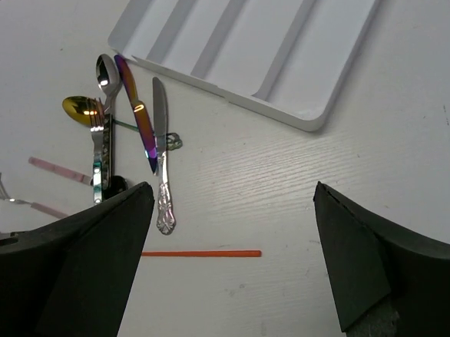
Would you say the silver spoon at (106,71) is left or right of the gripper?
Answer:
left
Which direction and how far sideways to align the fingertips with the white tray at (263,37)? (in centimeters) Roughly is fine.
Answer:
3 right
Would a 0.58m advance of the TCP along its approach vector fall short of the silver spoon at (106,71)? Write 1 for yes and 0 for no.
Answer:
0
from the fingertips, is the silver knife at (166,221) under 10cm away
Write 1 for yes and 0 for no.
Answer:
0
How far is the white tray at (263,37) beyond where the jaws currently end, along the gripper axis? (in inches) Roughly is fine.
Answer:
13
